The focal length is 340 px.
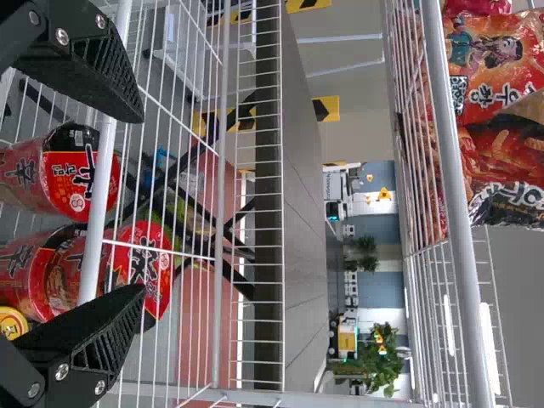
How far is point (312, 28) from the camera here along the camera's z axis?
67.84 inches

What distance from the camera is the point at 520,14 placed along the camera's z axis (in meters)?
0.479

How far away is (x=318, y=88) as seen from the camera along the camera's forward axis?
1.648m

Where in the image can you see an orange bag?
(497,64)
